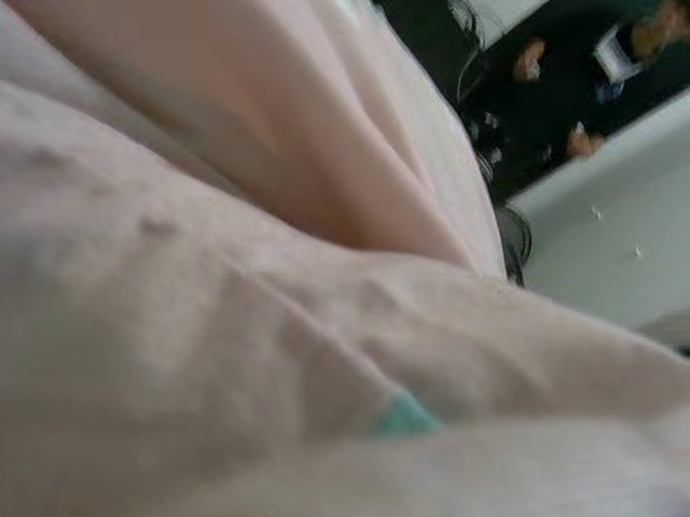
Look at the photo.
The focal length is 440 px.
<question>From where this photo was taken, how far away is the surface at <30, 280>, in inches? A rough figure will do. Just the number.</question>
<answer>3</answer>
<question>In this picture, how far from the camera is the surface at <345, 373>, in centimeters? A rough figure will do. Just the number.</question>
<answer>8</answer>
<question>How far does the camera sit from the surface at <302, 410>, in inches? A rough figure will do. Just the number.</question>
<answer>3</answer>
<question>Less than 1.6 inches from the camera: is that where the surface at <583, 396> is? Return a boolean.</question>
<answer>false</answer>
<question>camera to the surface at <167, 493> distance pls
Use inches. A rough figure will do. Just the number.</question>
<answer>3</answer>
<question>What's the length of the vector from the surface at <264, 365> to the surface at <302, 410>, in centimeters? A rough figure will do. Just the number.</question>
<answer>1</answer>
